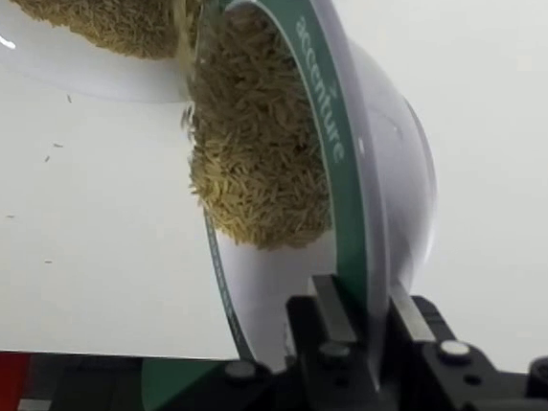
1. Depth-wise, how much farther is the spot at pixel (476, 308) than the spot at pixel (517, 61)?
It's 183 millimetres farther away.
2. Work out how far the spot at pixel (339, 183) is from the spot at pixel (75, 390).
Best guess: 1917 millimetres.
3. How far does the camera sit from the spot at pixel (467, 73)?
Estimated at 451 millimetres.
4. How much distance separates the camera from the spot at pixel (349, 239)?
The spot at pixel (349, 239) sits about 151 millimetres away.
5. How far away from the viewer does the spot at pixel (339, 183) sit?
It's 151 millimetres away.
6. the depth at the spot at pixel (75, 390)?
Its depth is about 1883 millimetres.
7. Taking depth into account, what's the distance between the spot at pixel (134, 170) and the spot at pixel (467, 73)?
Straight line: 261 millimetres.
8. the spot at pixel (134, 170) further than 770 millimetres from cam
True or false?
False.
